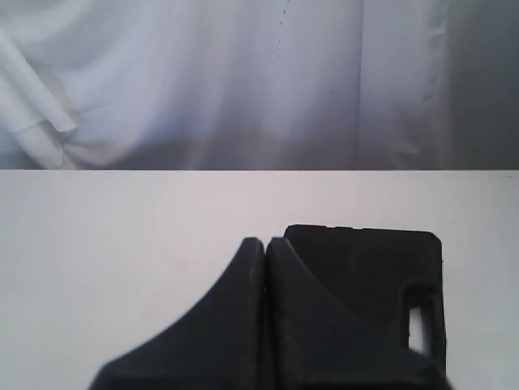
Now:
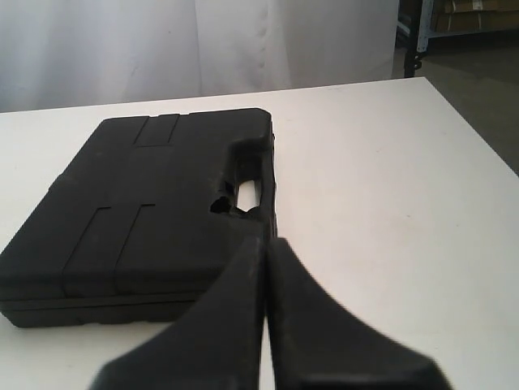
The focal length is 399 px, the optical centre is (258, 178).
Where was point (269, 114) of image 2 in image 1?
[440, 244]
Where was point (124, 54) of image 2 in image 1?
[289, 112]
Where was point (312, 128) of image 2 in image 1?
[480, 241]
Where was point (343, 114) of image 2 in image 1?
[515, 223]
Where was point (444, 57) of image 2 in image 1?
out of view
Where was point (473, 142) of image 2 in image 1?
out of view
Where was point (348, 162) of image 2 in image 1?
out of view
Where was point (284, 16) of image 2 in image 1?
[454, 81]
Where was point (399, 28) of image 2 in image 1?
out of view
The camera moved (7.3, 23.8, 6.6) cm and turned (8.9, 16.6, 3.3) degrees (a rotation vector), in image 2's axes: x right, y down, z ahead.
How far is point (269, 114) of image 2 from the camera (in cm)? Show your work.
Same point in image 1: (440, 244)
Lens distortion: small
With the camera's turn undone = (440, 244) rotated by (-8.9, -16.6, -3.3) degrees = (322, 295)
Parallax in y = 295 - 114 = 181 px
Pixels from centre = 295 - 178 = 117 px
Depth = (focal length · move down - pixels from centre · move ahead) / parallax = (399 · 23.8 - 117 · 6.6) / 181 = (9496.2 - 772.2) / 181 = 8724 / 181 = 48.2 cm
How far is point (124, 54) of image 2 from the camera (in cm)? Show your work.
Same point in image 1: (289, 112)
Lens distortion: small
With the camera's turn undone = (289, 112) rotated by (-8.9, -16.6, -3.3) degrees = (170, 176)
Parallax in y = 176 - 54 = 122 px
Pixels from centre = 176 - 178 = -2 px
Depth = (focal length · move down - pixels from centre · move ahead) / parallax = (399 · 23.8 - (-2) · 6.6) / 122 = (9496.2 - (-13.2)) / 122 = 9509.4 / 122 = 77.9 cm
